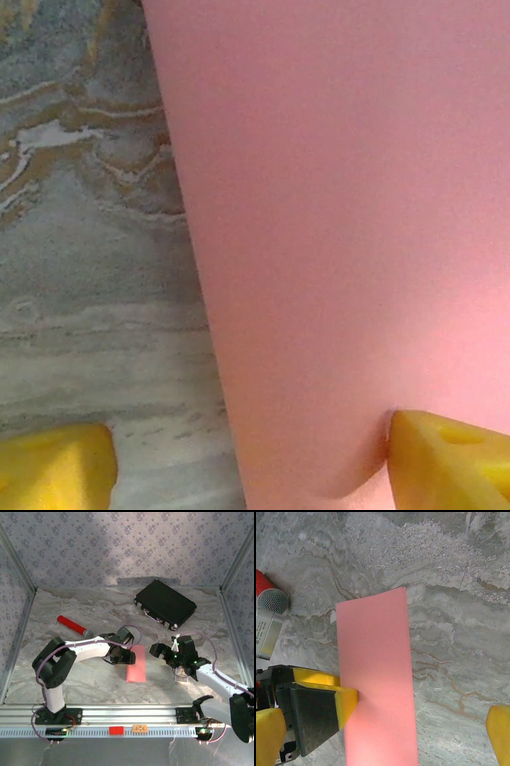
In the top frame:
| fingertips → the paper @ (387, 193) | 51 millimeters |
